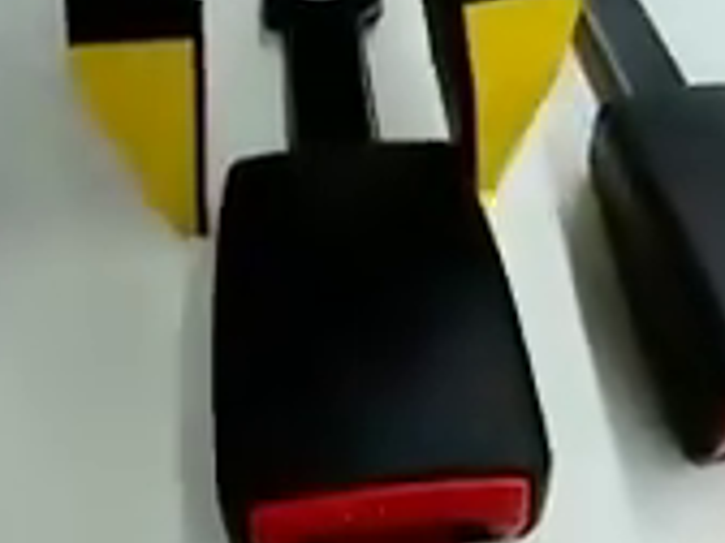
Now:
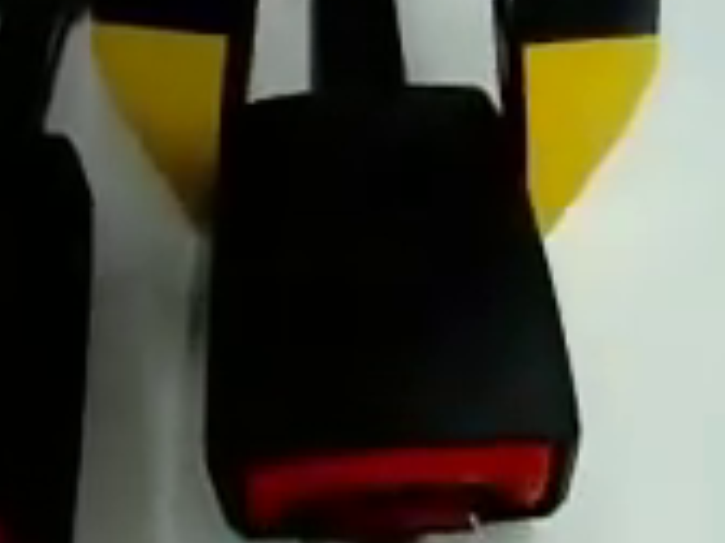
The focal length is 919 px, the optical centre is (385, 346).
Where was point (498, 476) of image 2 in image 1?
moved
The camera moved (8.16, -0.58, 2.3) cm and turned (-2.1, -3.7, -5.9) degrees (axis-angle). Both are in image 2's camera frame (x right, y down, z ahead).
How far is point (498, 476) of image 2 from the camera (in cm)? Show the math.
Match in image 1: it moved, so can't triangulate
Estimated depth ≈ 12.6 cm
